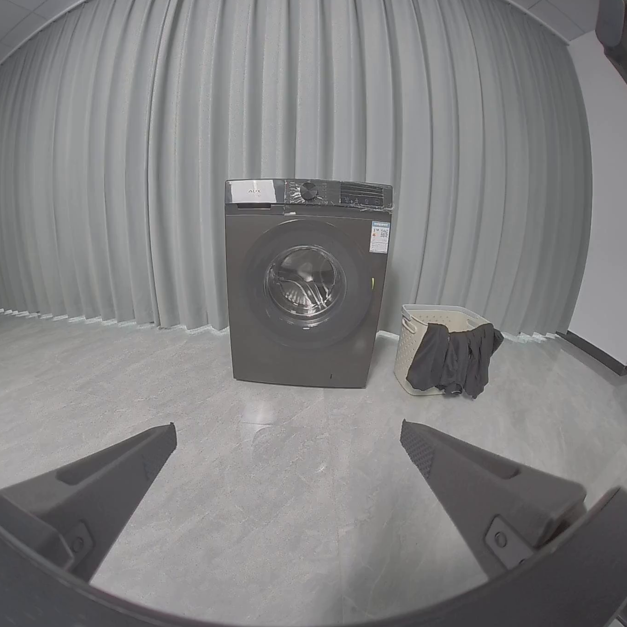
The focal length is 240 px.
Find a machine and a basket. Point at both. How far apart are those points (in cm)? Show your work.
Machine: pixel (306, 246), depth ≈ 83.7 cm
Basket: pixel (414, 329), depth ≈ 92.9 cm
Difference across the image ≈ 56.2 cm
Depth difference = 92.9 - 83.7 = 9.2 cm
Distance = √(difference across the image² + depth difference²) = √(56.2² + 9.2²) = 56.9 cm
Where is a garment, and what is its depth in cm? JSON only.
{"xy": [447, 362], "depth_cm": 83.5}
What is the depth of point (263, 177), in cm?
126.7
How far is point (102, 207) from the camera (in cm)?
132.4
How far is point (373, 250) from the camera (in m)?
0.81
